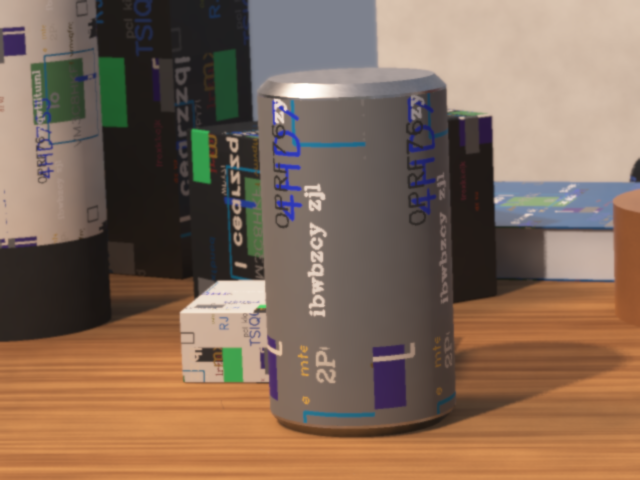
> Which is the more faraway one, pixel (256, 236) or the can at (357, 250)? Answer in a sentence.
For pixel (256, 236) versus the can at (357, 250), the deeper object is pixel (256, 236).
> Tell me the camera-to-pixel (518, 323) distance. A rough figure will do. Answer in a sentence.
Pixel (518, 323) sits 40 inches from the camera.
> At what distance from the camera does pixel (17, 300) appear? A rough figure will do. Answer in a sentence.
Measured from the camera, pixel (17, 300) is 40 inches away.
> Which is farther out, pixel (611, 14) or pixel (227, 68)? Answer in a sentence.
When pixel (611, 14) and pixel (227, 68) are compared by camera distance, the farther is pixel (611, 14).
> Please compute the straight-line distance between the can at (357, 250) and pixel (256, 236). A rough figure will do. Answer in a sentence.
The can at (357, 250) and pixel (256, 236) are 8 inches apart.
